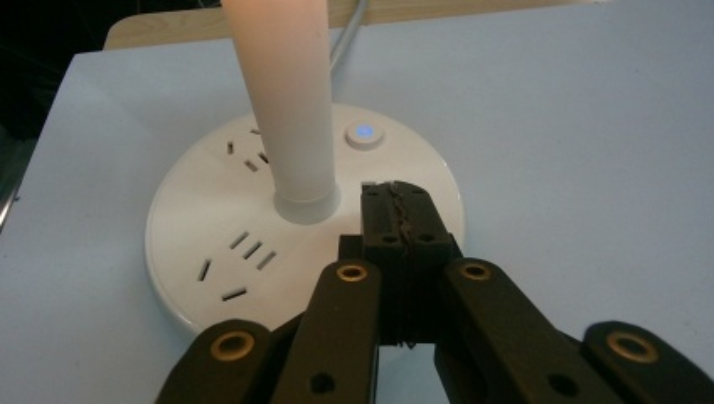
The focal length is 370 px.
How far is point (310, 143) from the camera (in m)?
0.103
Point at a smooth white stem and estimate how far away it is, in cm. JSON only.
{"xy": [278, 27], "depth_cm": 7.4}
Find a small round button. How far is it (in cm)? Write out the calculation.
Location: (362, 133)
Edge pixels: (346, 135), (383, 135)
Apparent size = 383 − 346 = 37 px
True size ≈ 1.5 cm
Depth = focal length × true size / apparent size = 370 × 1.5 / 37 = 15.0 cm
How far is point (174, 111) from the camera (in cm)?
20.9
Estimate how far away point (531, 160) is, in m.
0.189
